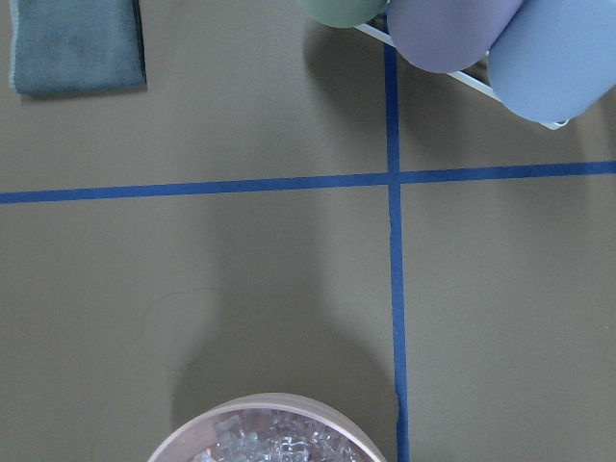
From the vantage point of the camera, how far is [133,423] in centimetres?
40.7

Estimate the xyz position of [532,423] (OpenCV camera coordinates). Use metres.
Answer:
(0.183, 0.159, 0.363)

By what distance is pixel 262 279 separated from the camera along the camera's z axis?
0.390 metres

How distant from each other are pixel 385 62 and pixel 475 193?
133 millimetres

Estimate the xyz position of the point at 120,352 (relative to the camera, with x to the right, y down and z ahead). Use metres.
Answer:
(-0.173, 0.113, 0.408)

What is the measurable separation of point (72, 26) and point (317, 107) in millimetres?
233

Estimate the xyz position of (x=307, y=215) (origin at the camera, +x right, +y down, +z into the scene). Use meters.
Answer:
(-0.001, -0.012, 0.384)

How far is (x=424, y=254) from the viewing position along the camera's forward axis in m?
0.372

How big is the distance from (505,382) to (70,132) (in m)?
0.440

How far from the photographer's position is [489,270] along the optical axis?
0.365 m

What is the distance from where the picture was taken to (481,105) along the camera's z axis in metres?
0.364

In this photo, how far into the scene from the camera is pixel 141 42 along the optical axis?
1.299 feet

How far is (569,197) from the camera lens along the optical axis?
1.169ft

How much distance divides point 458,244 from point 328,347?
14.0cm

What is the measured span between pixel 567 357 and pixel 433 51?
0.863ft

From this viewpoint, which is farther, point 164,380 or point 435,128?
point 164,380

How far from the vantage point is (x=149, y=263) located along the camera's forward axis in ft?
1.321

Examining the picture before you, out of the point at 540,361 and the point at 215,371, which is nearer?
the point at 540,361

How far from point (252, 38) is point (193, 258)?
19.9 cm

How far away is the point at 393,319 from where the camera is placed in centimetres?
37.6
